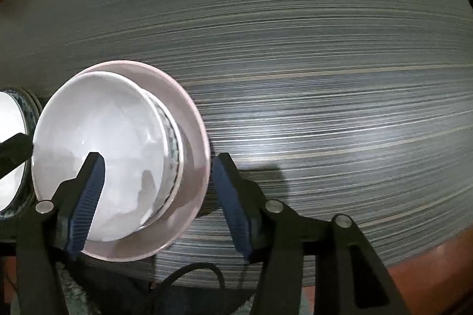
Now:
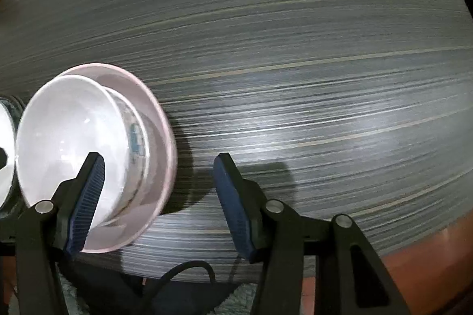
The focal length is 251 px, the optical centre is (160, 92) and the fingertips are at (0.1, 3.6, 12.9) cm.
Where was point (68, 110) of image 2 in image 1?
[94, 108]
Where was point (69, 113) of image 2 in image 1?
[95, 111]
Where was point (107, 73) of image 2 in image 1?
[138, 72]
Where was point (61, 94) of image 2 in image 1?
[88, 91]
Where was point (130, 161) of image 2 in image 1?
[167, 167]
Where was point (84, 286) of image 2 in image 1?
[93, 290]
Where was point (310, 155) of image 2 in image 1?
[321, 165]
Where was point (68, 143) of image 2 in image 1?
[90, 142]
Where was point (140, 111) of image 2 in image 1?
[172, 114]
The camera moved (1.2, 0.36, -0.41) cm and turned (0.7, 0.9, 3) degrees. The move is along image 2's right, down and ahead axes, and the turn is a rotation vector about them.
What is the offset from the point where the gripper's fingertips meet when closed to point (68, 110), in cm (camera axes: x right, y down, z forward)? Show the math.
In image 1: (94, 108)
Lens distortion: too large to triangulate
Depth by eye: about 18.2 cm
Right of the camera: about -7.0 cm
Down from the camera: about 1.4 cm
Offset = (right, down, depth) - fingertips = (-7.0, 1.4, 18.2) - (0.1, 3.6, 12.9) = (-7.1, -2.2, 5.3) cm
Between the fingers? no
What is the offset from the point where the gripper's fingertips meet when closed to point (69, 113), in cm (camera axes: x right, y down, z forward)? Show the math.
In image 1: (95, 111)
Lens distortion: too large to triangulate
Depth by eye: about 18.4 cm
Right of the camera: about -7.0 cm
Down from the camera: about 1.7 cm
Offset = (right, down, depth) - fingertips = (-7.0, 1.7, 18.4) - (0.1, 3.6, 12.9) = (-7.1, -1.9, 5.5) cm
Between the fingers? no
